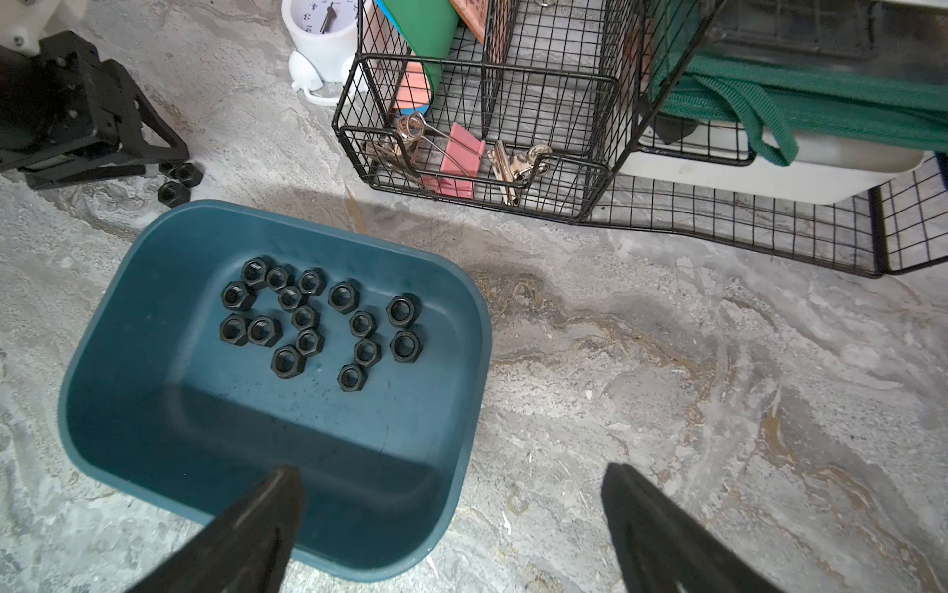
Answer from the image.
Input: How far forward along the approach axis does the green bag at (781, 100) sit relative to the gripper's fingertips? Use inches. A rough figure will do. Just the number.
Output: 5
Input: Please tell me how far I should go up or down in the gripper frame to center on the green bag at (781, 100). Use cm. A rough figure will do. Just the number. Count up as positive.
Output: +9
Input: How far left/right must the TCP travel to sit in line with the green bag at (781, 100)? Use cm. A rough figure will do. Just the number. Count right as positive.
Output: +17
